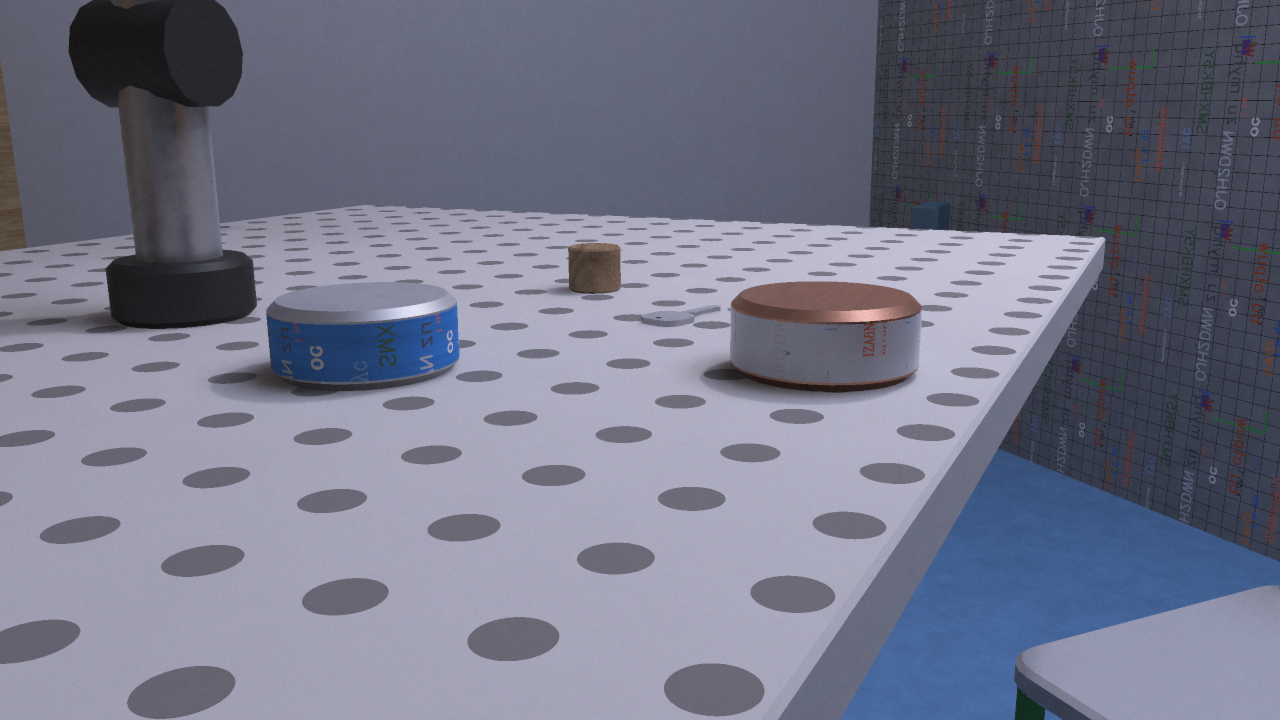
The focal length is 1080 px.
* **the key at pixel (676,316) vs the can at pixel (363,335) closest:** the can
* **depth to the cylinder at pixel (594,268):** 69.4 cm
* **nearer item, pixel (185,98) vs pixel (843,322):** pixel (843,322)
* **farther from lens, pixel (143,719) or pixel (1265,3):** pixel (1265,3)
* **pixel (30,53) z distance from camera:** 258.8 cm
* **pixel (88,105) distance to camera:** 265.9 cm
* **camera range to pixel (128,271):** 59.3 cm
